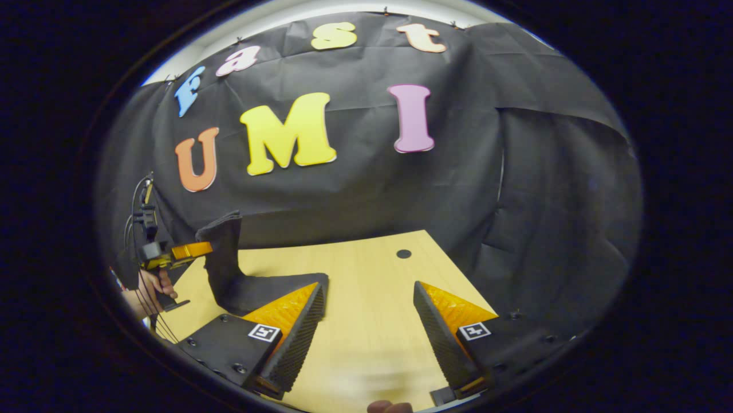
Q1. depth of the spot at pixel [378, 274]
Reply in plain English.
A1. The camera depth at the spot at pixel [378, 274] is 21.8 in.

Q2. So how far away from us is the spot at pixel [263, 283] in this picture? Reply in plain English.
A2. The photo places the spot at pixel [263, 283] at a depth of 19.4 in.

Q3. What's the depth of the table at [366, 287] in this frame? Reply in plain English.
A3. From the viewpoint of this photo, the table at [366, 287] is 19.7 in away.

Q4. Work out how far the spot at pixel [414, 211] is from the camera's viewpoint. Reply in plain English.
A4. Seen from the camera, the spot at pixel [414, 211] lies at a depth of 30.4 in.

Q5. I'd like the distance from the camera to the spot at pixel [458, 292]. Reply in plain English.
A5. Along the camera's viewing axis, the spot at pixel [458, 292] is 16.4 in out.

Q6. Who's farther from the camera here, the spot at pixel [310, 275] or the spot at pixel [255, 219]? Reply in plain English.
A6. When the spot at pixel [310, 275] and the spot at pixel [255, 219] are compared by camera distance, the farther is the spot at pixel [255, 219].

